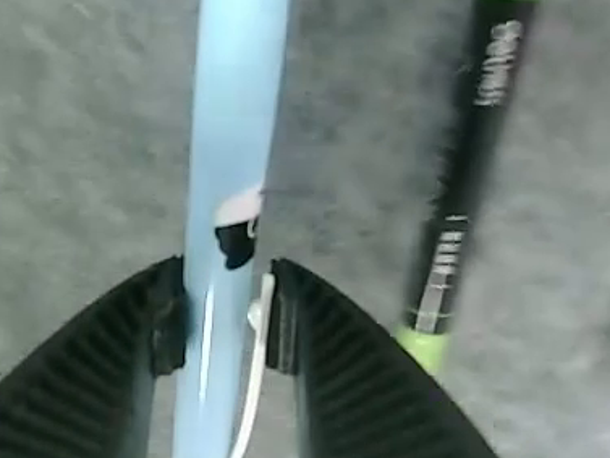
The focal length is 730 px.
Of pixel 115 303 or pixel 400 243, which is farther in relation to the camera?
pixel 400 243

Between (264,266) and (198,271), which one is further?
(264,266)

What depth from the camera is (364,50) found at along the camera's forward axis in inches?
5.73

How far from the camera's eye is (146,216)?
156 mm

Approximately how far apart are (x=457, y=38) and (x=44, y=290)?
0.10m

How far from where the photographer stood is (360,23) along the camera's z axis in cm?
14.3

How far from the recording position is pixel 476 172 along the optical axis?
14.8 centimetres

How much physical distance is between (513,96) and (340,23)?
4.0cm

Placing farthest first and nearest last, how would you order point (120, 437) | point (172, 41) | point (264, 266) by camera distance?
point (264, 266), point (172, 41), point (120, 437)

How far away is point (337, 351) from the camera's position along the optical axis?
109 mm

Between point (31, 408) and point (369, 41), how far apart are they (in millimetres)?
93

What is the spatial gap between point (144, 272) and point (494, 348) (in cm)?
9.5

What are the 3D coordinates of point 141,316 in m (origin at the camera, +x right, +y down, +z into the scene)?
(-0.025, 0.013, 0.113)

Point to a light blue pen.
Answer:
(237, 104)

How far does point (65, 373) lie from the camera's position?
0.10 metres

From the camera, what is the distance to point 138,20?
13.8cm

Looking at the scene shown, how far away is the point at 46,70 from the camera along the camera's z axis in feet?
0.46

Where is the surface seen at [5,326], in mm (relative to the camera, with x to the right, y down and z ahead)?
(-67, 22, 163)
